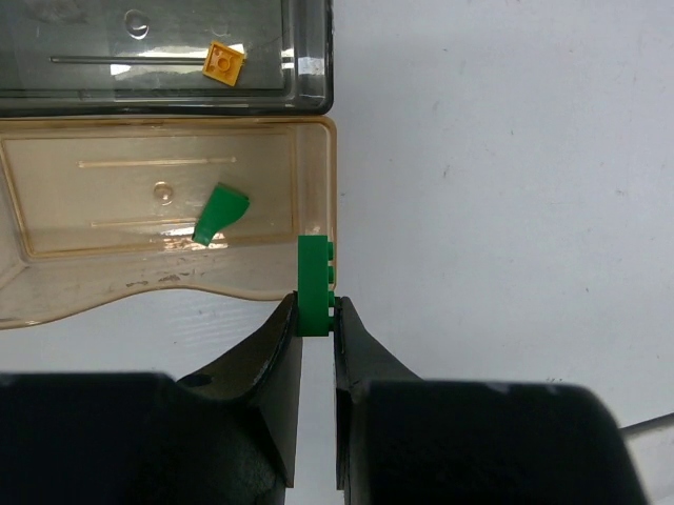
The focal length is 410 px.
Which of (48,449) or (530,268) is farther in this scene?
(530,268)

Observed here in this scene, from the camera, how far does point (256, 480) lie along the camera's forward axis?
0.071m

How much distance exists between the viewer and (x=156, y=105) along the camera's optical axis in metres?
0.204

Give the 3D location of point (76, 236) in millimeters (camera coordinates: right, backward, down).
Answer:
(-138, -218, -10)

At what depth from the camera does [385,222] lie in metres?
0.260

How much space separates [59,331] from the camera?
235 millimetres

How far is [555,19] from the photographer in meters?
0.240

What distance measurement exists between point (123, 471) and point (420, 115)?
0.789 feet

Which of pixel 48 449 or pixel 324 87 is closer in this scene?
pixel 48 449

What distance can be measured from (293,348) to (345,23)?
18.1 centimetres

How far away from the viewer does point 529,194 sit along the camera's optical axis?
0.278m

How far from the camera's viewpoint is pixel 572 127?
26.8cm

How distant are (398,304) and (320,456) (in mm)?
136

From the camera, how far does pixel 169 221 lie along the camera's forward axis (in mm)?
227

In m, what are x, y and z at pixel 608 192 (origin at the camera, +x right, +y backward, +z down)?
(0.196, -0.293, -0.045)

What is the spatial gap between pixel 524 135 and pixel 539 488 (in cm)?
27.2

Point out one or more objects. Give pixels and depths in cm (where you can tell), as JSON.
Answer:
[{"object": "clear tray", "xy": [63, 210]}, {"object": "green lego brick", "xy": [313, 279], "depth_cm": 13.2}]

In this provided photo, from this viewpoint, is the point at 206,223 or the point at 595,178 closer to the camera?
the point at 206,223
